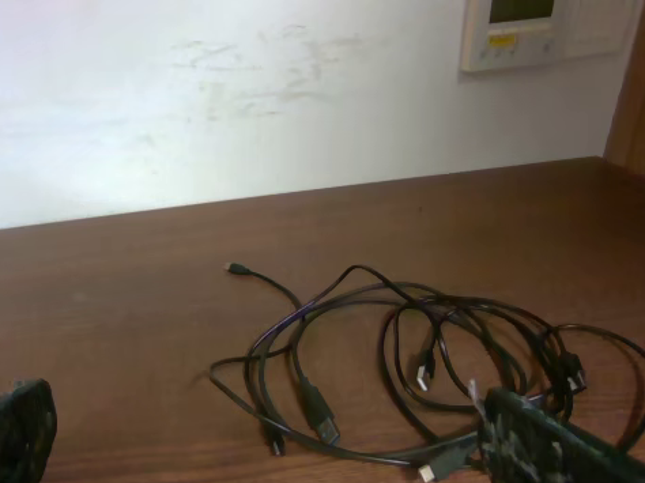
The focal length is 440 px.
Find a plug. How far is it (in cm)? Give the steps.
Pixel: (316, 408)
Endpoints: (299, 383), (335, 443)
Apparent size = √((335 - 299)² + (443 - 383)²) = 70 px
Real size ≈ 4.7 cm
Distance from the camera = focal length × real size / apparent size = 440 × 4.7 / 70 = 29.5 cm
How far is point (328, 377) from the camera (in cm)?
32.3
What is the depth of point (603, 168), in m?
0.614
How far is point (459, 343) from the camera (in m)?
0.340
